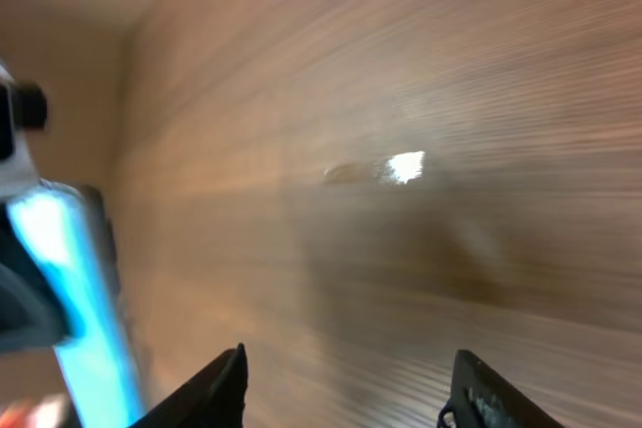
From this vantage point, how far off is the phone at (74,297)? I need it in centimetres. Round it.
The camera is 14 cm from the phone at (74,297).

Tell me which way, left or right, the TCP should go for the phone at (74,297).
Pretty sure it's left.

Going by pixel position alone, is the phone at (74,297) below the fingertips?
No.

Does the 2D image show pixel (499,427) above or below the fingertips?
Pixel (499,427) appears below the fingertips in the 2D image.

